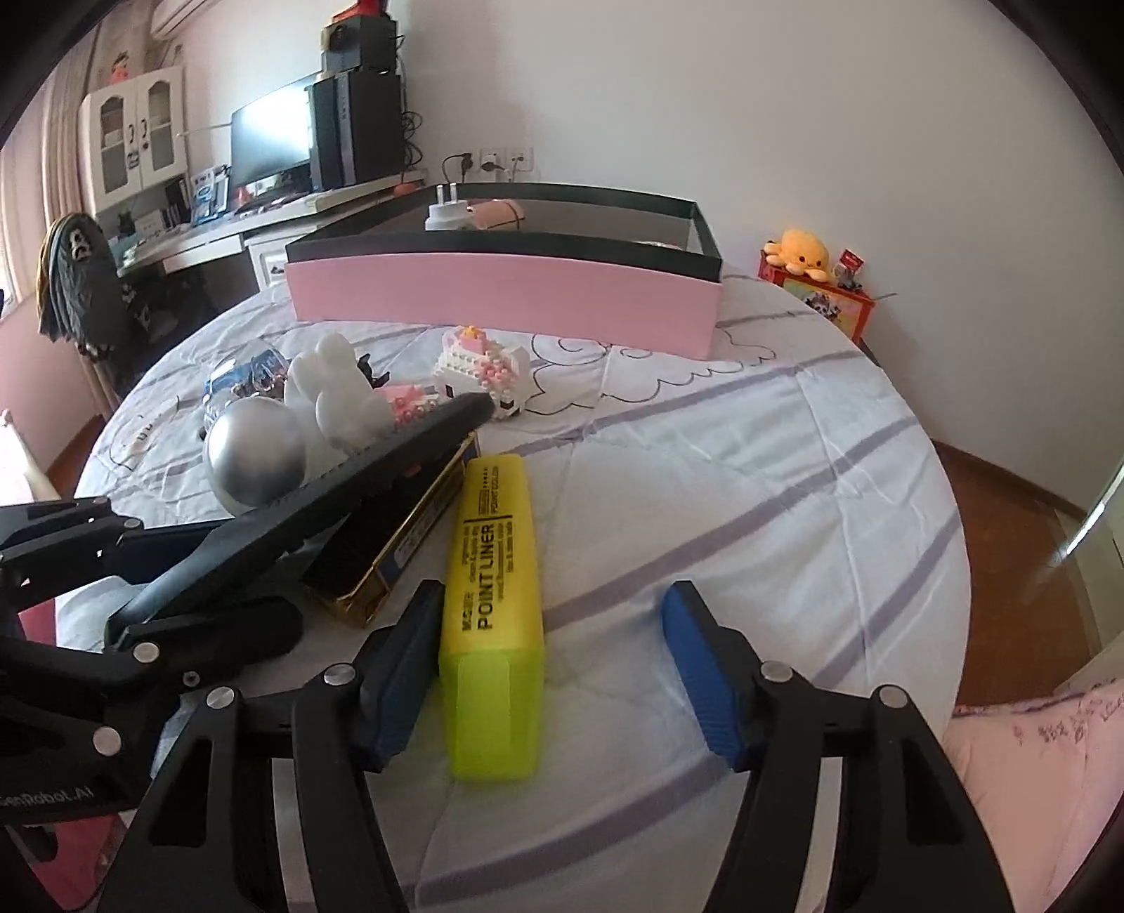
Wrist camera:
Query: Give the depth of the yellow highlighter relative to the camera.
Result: 3.6 inches
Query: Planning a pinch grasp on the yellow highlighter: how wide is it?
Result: 0.9 inches
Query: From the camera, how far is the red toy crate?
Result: 36.3 inches
